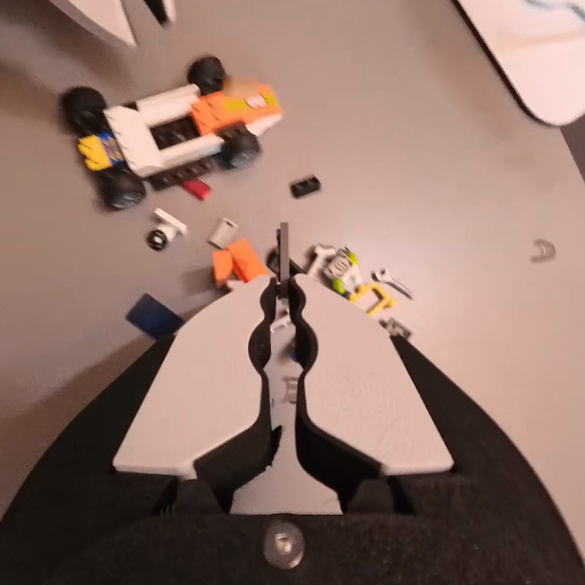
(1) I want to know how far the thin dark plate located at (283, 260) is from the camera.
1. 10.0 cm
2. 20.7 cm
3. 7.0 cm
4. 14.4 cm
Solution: 4
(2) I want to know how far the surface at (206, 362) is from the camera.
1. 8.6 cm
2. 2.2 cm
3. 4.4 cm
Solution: 1
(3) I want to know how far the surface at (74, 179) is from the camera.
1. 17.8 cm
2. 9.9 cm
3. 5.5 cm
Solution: 1
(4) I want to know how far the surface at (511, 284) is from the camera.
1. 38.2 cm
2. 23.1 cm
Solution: 2
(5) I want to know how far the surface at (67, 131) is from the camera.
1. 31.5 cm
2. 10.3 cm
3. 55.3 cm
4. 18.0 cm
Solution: 4
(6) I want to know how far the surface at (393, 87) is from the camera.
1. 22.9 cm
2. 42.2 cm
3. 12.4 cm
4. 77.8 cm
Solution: 1
